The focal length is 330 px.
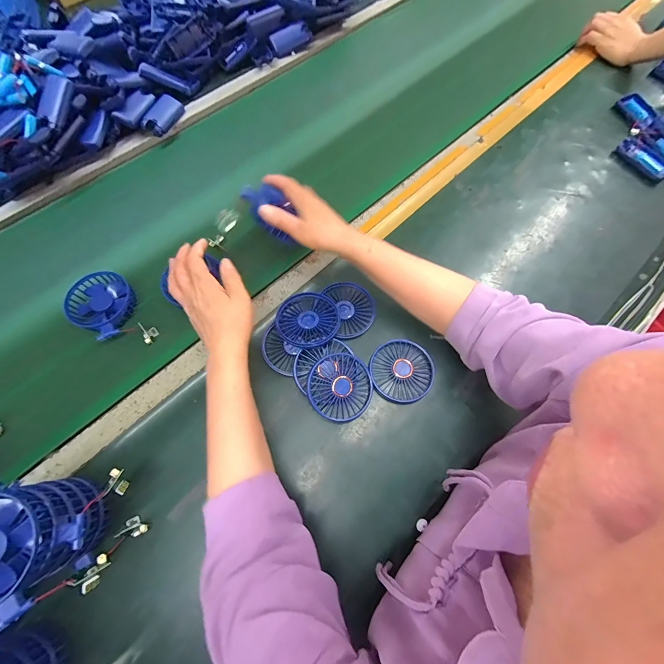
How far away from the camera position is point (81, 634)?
333mm

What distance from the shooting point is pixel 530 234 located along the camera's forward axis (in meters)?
0.54

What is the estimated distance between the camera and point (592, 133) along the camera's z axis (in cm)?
61.0

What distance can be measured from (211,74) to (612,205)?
81.0 cm

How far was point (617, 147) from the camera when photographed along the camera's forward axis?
59.2cm

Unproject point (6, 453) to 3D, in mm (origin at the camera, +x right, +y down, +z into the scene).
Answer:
(-410, 153, 411)

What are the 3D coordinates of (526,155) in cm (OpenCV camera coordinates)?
(36.1, -32.7, 60.6)

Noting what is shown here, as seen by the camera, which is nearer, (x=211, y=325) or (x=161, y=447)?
(x=211, y=325)

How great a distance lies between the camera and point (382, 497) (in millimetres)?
397

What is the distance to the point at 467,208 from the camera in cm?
55.5

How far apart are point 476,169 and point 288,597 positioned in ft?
2.16

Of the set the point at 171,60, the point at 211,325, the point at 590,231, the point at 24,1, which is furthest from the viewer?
the point at 24,1

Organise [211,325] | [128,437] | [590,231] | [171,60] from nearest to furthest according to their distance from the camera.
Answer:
[211,325] → [128,437] → [590,231] → [171,60]

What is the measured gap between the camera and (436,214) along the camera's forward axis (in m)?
0.56

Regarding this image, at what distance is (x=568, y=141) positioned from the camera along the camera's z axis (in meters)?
0.61

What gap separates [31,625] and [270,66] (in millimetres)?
945

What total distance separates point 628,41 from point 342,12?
0.59 metres

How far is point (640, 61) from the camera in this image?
0.66 m

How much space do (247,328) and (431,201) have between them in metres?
0.40

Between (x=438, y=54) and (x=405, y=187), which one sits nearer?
(x=405, y=187)

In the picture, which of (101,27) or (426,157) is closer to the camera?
(101,27)

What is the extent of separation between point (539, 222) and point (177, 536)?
0.70 m

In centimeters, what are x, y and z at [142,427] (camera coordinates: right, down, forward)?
(-24.2, 12.1, 41.6)
